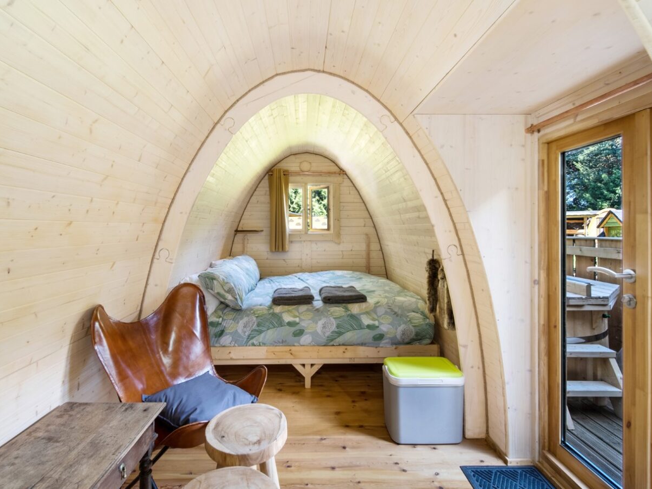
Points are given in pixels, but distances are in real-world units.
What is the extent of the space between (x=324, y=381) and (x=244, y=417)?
175 cm

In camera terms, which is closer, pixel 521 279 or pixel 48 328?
pixel 48 328

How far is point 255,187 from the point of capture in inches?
190

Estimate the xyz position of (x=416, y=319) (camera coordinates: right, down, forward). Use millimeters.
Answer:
(756, 647, 3044)

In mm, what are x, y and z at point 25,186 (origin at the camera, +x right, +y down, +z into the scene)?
(-993, -193, 1003)

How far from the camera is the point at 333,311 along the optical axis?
9.93 ft

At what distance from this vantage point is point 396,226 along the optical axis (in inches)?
146

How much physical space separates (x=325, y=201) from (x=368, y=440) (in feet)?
11.8

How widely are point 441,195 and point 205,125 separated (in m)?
1.62

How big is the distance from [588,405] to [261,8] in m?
2.56

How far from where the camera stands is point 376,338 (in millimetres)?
2961

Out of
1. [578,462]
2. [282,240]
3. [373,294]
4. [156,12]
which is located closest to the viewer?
[156,12]

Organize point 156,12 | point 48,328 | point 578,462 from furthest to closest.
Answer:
point 578,462 → point 48,328 → point 156,12

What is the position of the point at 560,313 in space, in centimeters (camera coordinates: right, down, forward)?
(129, 39, 207)

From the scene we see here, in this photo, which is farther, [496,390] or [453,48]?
[496,390]

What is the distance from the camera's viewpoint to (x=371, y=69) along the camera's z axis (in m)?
2.04

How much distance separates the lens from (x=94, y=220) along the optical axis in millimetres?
1437

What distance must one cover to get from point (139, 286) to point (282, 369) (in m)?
1.76

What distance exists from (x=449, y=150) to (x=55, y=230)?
2091mm

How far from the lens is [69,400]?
5.08 ft

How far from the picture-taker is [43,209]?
1.11m

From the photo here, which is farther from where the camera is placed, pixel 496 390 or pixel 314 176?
pixel 314 176

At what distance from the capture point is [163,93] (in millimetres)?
1458
